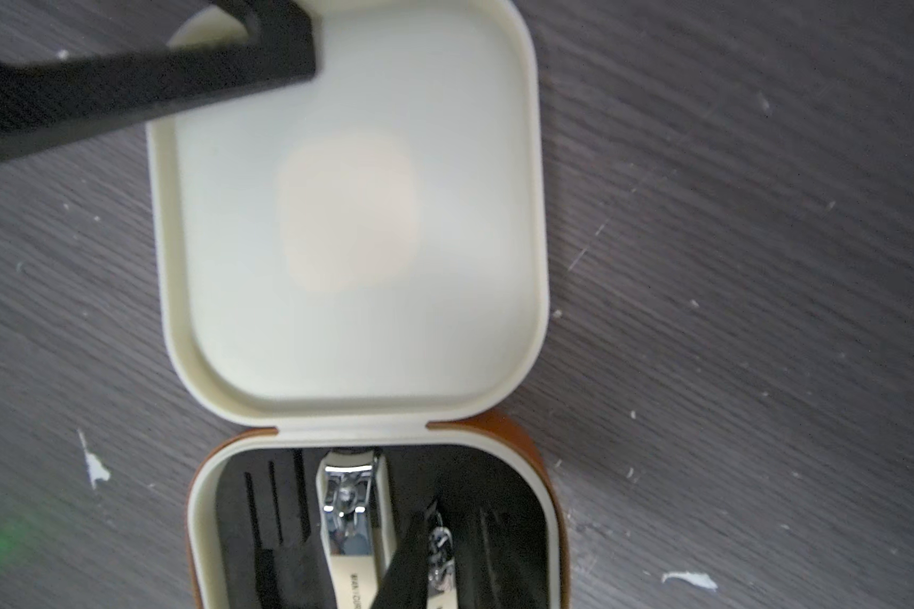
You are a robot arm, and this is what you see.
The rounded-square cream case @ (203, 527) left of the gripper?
yes
